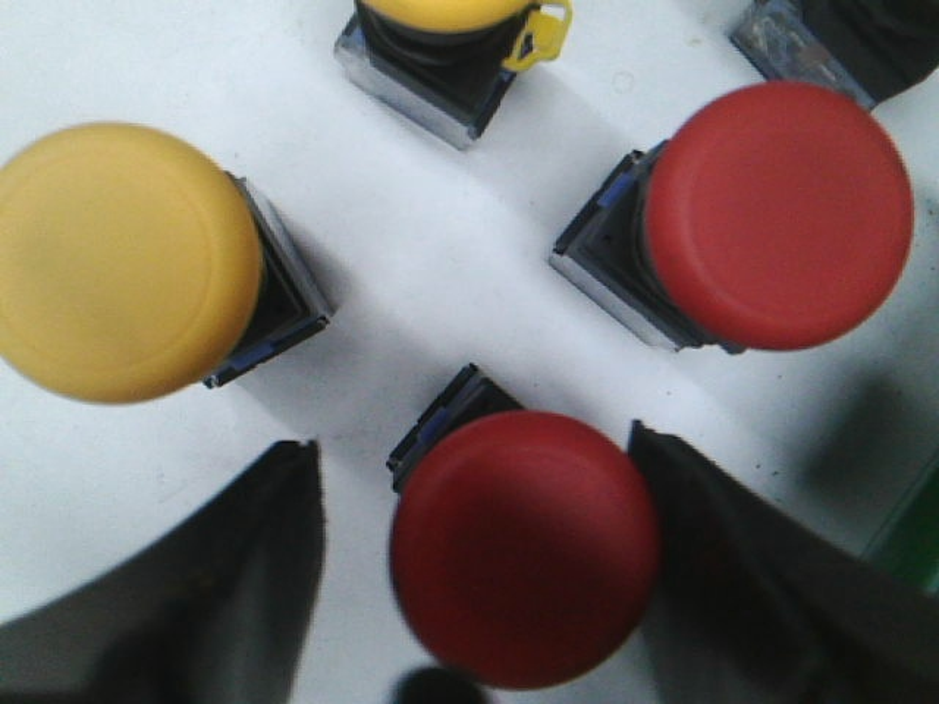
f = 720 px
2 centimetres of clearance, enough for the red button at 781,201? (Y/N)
N.
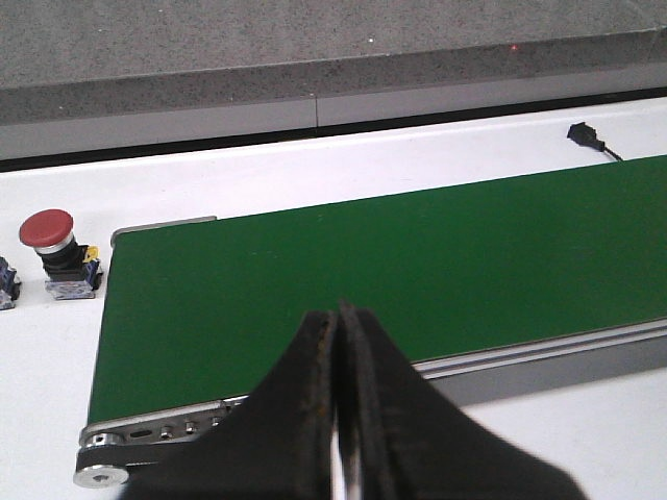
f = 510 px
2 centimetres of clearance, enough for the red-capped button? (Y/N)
N.
